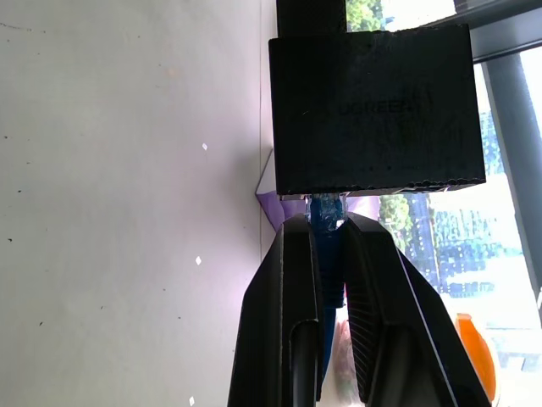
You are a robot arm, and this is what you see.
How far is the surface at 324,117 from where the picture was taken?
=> 80 millimeters.
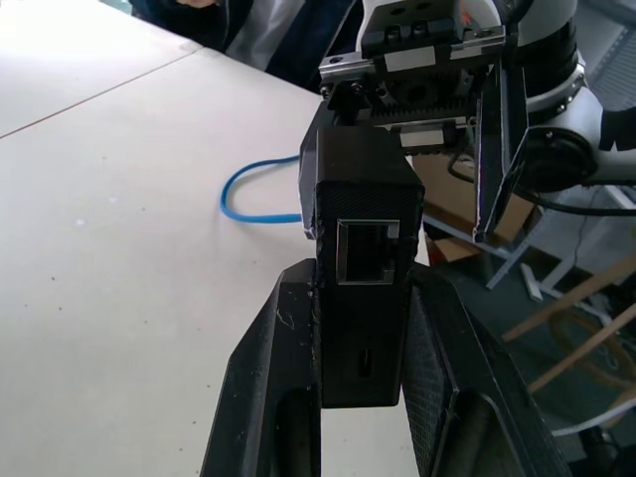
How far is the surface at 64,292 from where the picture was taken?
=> 227 millimeters.
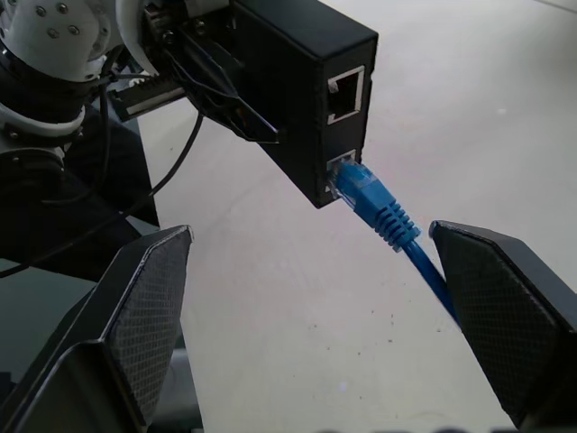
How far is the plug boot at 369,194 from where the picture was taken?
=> 109 millimeters.
